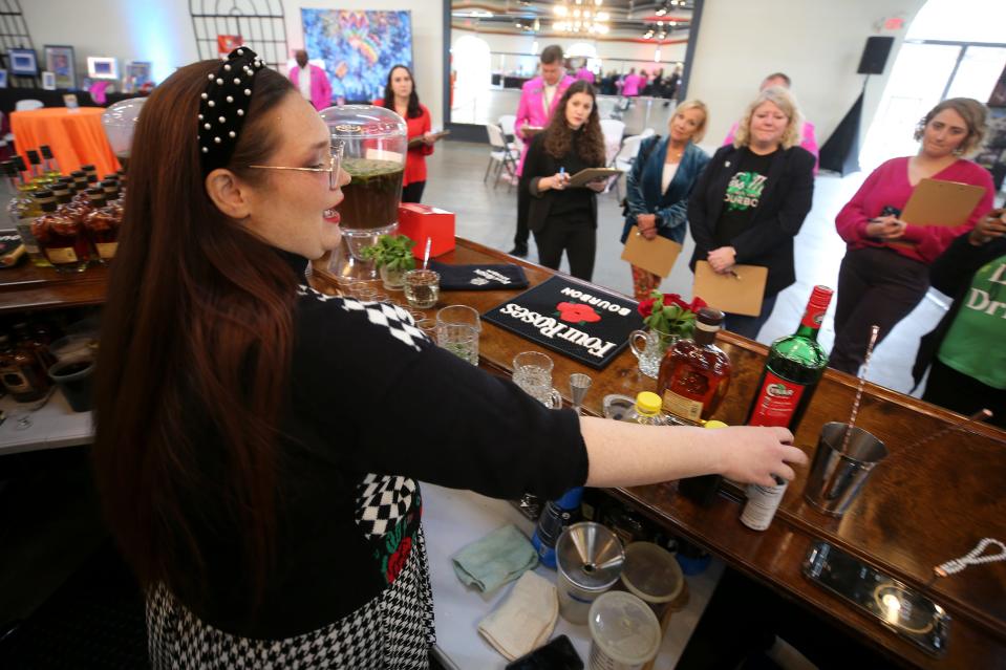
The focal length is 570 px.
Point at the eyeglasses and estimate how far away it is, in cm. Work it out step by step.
Pixel: (329, 169)
Edge pixels: (249, 167), (341, 165)
Size in the image = √((341 − 249)² + (167 − 165)²) = 92 px
Actual size ≈ 13.6 cm
Depth = focal length × actual size ÷ size in the image = 570 × 13.6 ÷ 92 = 84.3 cm
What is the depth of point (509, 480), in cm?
65.1
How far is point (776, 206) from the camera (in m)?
2.037
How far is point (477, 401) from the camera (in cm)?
63.4
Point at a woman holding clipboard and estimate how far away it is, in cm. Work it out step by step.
Pixel: (895, 240)
Edge pixels: (832, 366), (968, 98)
Size in the image = √((968 − 832)² + (366 − 98)²) = 301 px
Actual size ≈ 108.6 cm
Depth = focal length × actual size ÷ size in the image = 570 × 108.6 ÷ 301 = 205.7 cm
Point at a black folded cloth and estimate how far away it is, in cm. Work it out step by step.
Pixel: (479, 277)
Edge pixels: (430, 268), (527, 279)
Size in the image = √((527 − 430)² + (279 − 268)²) = 98 px
Actual size ≈ 26.1 cm
Depth = focal length × actual size ÷ size in the image = 570 × 26.1 ÷ 98 = 151.8 cm
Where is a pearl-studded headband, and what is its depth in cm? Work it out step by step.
Pixel: (226, 107)
Edge pixels: (205, 174), (245, 46)
Size in the image = √((245 − 205)² + (174 − 46)²) = 134 px
Actual size ≈ 15.5 cm
Depth = focal length × actual size ÷ size in the image = 570 × 15.5 ÷ 134 = 65.9 cm
